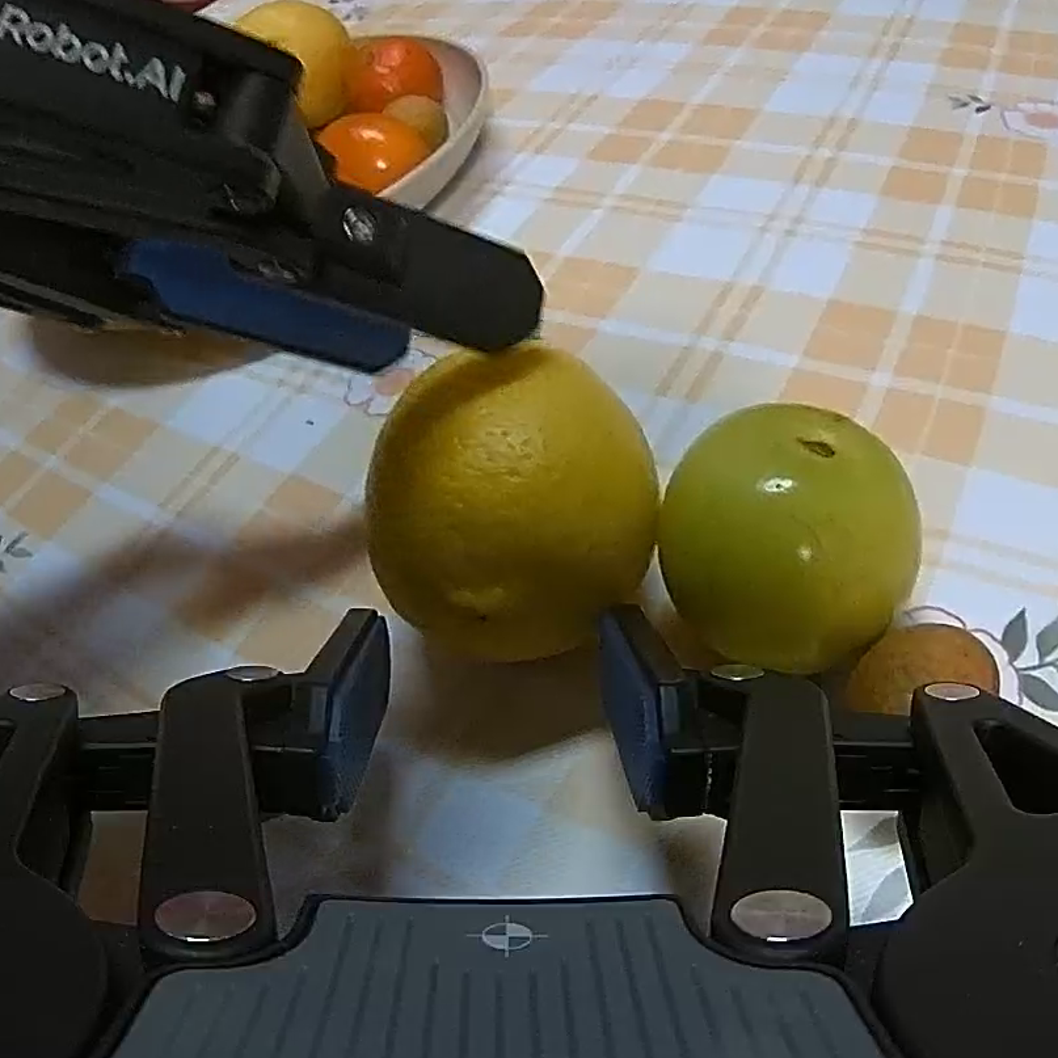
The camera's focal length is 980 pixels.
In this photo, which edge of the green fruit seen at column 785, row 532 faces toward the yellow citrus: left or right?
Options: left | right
left
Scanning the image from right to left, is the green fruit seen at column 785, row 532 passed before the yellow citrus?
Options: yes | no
yes
